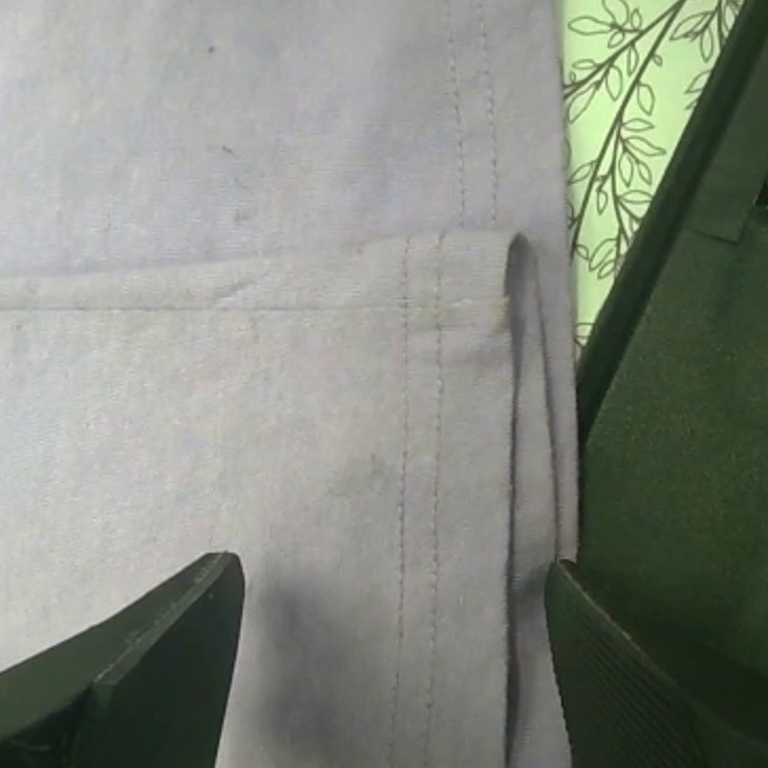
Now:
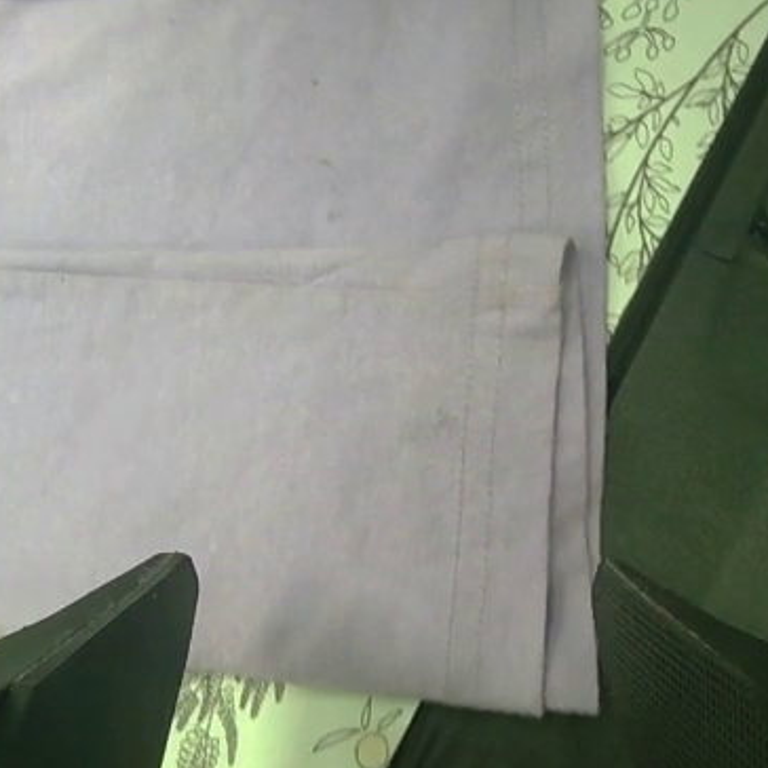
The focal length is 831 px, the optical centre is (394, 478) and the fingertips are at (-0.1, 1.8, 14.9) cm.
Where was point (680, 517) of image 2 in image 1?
[676, 577]
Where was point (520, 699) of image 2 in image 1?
out of view
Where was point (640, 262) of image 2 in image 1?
[616, 252]
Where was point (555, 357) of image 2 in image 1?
[508, 387]
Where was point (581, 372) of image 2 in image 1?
[542, 402]
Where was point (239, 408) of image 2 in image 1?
[145, 460]
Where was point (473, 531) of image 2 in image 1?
[418, 606]
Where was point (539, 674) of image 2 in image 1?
out of view
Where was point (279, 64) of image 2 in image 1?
[169, 29]
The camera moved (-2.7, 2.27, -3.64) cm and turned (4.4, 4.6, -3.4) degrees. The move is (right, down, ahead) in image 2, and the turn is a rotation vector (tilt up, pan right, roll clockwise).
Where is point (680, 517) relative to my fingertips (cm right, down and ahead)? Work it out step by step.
In image 1: (676, 577)
Lens distortion: small
Without the rotation = (676, 577) rotated by (-4.4, -4.6, 3.4) degrees = (598, 654)
Disparity in y = 654 − 517 = 137 px
Pixels from centre = 654 − 478 = 176 px
Depth = (focal length × move down − pixels from centre × move ahead) / disparity = (831 × 2.27 − 176 × (-3.64)) / 137 = (1886.37 − (-640.64)) / 137 = 2527.01 / 137 = 18.4 cm
Right of the camera = (x − centre x) × depth / focal length = (680 − 394) × 18.4 / 831 = 6.3 cm
Down from the camera = (y − centre y) × depth / focal length = (517 − 478) × 18.4 / 831 = 0.9 cm
From the fingertips = (right, down, depth) − fingertips = (6.3, 0.9, 18.4) − (-0.1, 1.8, 14.9) = (6.4, -0.9, 3.5) cm
Between the fingers? no
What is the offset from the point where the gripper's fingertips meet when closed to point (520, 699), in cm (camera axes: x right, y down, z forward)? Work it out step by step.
In image 1: out of view, so can't triangulate
Depth by eye ≈ 17.6 cm
Right of the camera = (x − centre x) × depth / focal length = (520 − 394) × 17.6 / 831 = 2.7 cm
Down from the camera = (y − centre y) × depth / focal length = (699 − 478) × 17.6 / 831 = 4.7 cm
From the fingertips = (right, down, depth) − fingertips = (2.7, 4.7, 17.6) − (-0.1, 1.8, 14.9) = (2.8, 2.9, 2.7) cm
Between the fingers? no
